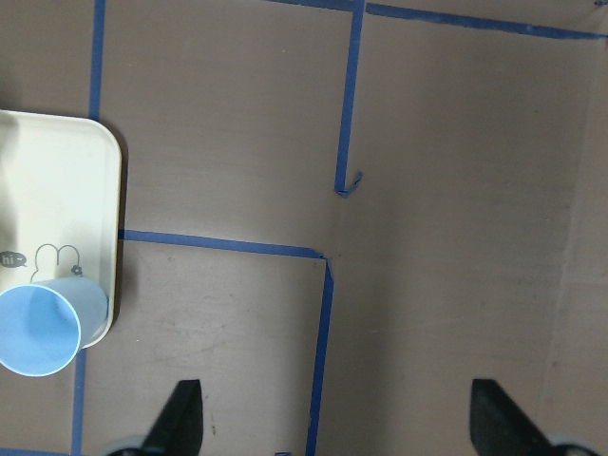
Along where the gripper points, the separation between its tips and the cup is 25.7 cm.
The arm's lateral step to align the jaws with the cup is 26.0 cm left.
